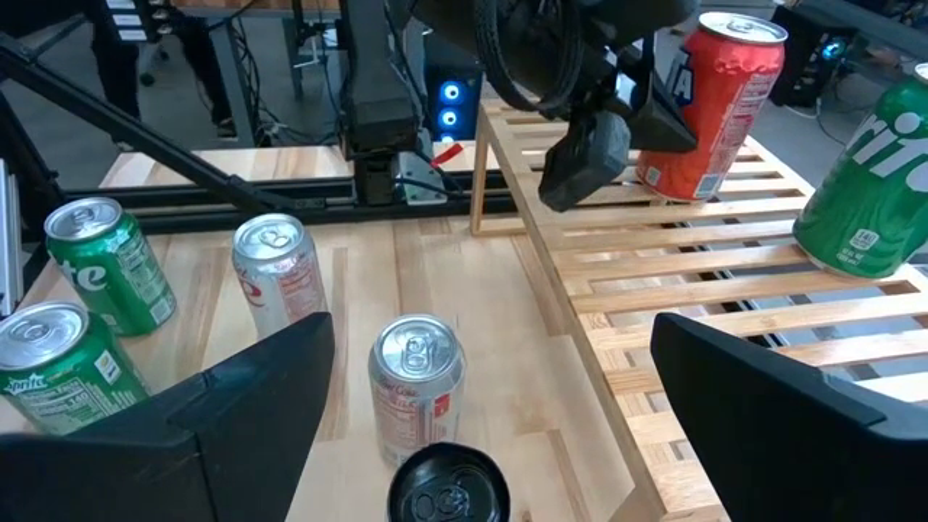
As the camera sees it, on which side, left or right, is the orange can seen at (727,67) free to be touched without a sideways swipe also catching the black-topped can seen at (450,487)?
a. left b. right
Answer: b.
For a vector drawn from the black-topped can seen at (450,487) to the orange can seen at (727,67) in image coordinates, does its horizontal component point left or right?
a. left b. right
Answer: b.
